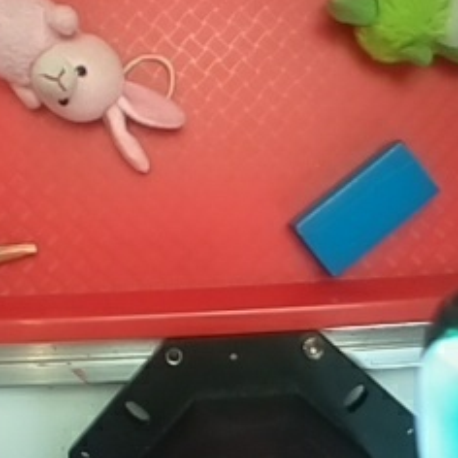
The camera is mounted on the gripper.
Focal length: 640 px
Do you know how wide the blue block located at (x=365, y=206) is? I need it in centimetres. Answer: 3.1
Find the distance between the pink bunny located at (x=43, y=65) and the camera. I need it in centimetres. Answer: 26.5
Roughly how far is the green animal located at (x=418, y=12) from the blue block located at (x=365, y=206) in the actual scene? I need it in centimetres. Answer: 8.6
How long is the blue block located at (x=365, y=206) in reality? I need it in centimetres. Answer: 6.3
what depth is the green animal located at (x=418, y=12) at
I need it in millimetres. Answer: 265
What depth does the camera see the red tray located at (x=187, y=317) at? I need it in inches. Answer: 11.2
